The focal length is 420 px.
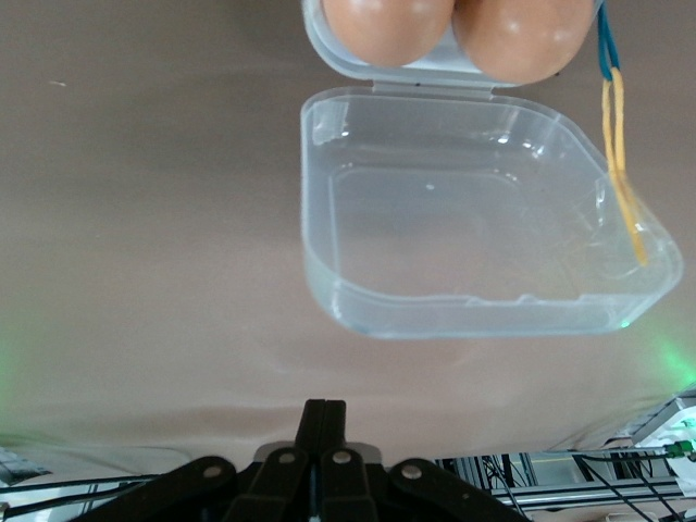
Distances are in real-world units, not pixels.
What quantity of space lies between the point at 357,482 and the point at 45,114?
0.676 feet

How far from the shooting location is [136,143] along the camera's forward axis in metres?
0.206

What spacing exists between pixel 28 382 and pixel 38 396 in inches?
1.17

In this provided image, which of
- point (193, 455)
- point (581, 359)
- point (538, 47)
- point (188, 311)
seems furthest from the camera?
point (193, 455)

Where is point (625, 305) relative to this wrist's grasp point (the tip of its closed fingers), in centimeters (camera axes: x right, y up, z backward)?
(12.4, 4.6, -0.9)

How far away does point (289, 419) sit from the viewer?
0.494m

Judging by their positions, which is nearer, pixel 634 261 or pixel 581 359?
pixel 634 261

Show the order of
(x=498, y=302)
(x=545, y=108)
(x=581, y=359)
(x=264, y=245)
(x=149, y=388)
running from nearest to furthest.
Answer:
(x=498, y=302) → (x=545, y=108) → (x=264, y=245) → (x=149, y=388) → (x=581, y=359)

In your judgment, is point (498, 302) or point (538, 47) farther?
point (498, 302)

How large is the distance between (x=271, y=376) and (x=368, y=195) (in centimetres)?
24.2

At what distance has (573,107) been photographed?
213 mm

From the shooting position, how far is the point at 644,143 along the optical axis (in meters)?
0.233

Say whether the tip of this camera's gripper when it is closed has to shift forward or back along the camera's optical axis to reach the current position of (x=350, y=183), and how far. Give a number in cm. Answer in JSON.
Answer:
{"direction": "forward", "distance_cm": 6.3}

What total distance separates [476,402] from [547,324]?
37.8cm

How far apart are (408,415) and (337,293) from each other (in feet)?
1.368

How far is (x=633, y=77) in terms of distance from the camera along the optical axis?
0.203 m

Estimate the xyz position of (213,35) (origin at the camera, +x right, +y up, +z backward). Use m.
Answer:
(-0.057, 0.095, -0.172)

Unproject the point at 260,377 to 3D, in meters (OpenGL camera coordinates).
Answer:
(-0.088, -0.108, -0.406)

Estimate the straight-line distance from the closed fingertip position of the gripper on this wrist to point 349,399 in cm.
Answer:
31.6

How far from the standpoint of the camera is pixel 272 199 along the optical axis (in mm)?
241

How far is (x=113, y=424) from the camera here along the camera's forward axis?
0.459 metres

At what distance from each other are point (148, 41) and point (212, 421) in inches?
16.31

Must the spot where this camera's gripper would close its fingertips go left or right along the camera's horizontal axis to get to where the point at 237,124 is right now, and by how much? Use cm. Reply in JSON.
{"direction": "left", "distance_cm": 4.5}

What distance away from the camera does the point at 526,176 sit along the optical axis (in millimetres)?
233

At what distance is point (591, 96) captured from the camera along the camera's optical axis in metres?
0.209

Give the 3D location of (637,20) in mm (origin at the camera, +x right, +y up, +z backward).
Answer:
(125, 107, -183)
